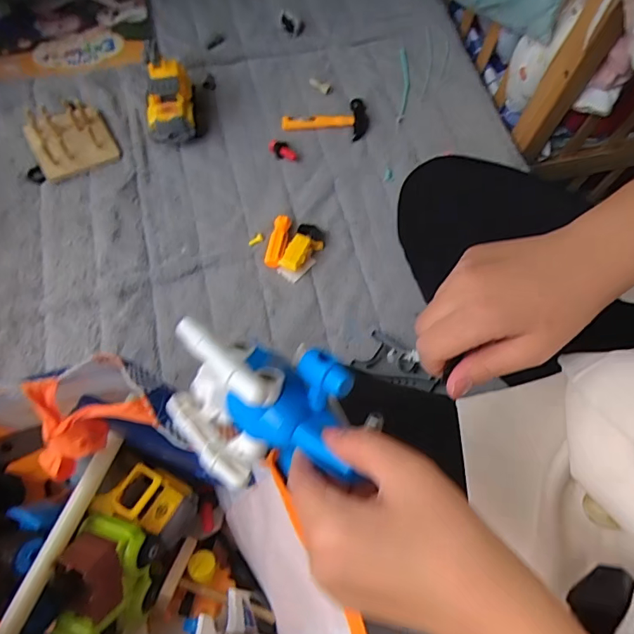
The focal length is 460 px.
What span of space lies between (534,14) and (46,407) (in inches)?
29.04

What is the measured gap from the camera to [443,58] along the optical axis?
32.51 inches

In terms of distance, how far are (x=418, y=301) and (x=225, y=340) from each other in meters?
0.276

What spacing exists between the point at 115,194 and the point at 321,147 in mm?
330

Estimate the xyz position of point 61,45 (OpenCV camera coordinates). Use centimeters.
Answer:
(-43.9, -46.6, 79.1)

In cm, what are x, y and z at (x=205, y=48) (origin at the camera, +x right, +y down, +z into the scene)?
(-20.0, -48.3, 83.1)

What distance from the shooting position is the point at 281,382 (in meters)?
0.284

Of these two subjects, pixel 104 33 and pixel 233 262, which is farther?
pixel 104 33

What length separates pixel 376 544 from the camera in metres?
0.212

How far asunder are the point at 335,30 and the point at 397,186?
1.122 feet

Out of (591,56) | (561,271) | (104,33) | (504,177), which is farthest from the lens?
(104,33)

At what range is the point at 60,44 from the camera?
793 mm

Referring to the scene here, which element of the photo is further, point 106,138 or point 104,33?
point 104,33

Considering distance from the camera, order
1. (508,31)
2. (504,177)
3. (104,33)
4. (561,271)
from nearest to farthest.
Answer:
(561,271) → (504,177) → (508,31) → (104,33)

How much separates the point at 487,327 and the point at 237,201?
1.753ft

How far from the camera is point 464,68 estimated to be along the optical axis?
82.9cm

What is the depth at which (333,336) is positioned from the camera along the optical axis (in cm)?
63.4

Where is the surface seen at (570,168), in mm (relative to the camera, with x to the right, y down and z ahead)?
(476, -280, 868)

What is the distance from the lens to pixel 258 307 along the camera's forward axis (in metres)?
0.646

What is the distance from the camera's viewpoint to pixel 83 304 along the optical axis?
2.069 ft

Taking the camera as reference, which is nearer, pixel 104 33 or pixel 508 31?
pixel 508 31

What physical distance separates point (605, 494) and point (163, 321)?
53.1 centimetres

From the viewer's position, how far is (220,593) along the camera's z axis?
1.572 ft
